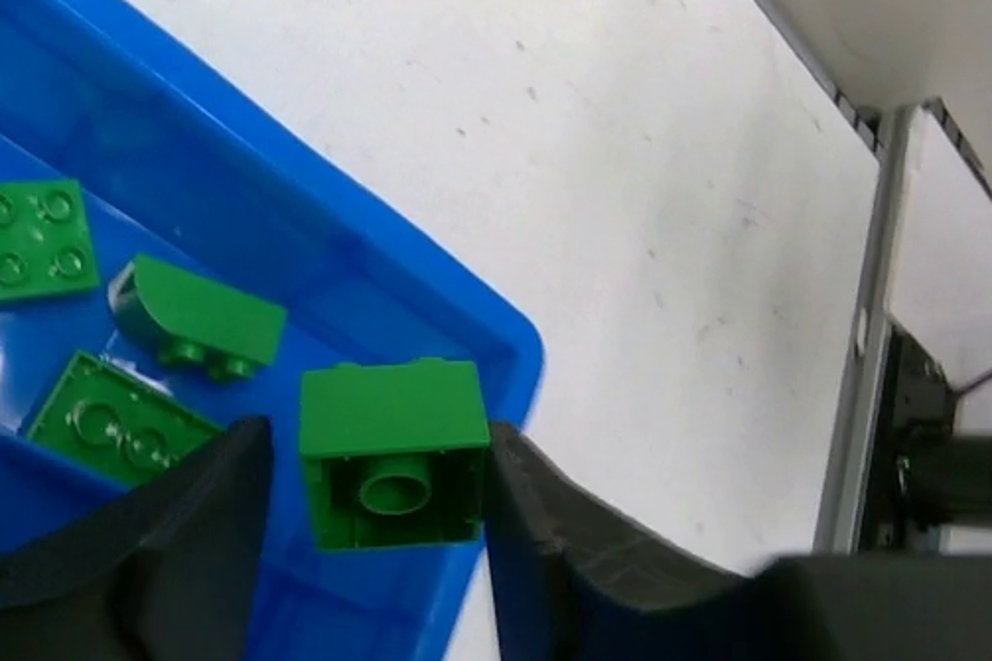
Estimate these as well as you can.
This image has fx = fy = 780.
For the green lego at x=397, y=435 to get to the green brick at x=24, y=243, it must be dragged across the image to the left.
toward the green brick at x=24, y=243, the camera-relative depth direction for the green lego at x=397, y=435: farther
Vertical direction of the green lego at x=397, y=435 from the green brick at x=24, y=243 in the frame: down
